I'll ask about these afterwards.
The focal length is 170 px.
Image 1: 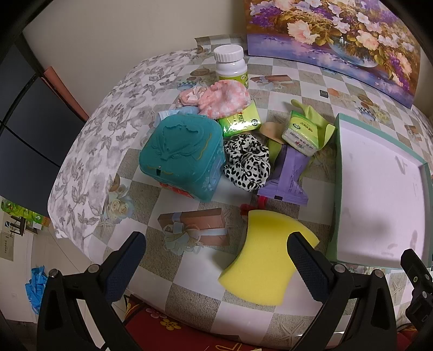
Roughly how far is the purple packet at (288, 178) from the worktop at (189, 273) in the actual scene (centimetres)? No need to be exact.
Around 17 cm
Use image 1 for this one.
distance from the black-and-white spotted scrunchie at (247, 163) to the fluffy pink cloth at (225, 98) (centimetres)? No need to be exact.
Around 11 cm
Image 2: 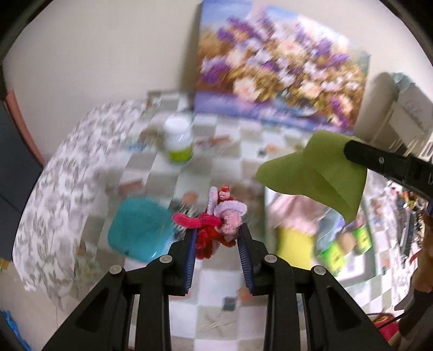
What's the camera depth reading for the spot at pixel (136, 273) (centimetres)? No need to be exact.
Around 7 cm
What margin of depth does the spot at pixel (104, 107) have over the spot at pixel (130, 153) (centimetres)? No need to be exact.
Around 14 cm
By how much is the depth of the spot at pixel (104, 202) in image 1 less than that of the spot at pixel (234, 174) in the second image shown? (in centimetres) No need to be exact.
10 cm
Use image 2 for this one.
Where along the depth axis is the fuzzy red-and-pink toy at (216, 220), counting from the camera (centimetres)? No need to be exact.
Around 11 cm
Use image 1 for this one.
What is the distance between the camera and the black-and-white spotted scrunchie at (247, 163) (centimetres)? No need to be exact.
Around 19 cm
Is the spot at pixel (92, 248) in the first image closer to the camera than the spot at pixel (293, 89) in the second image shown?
Yes
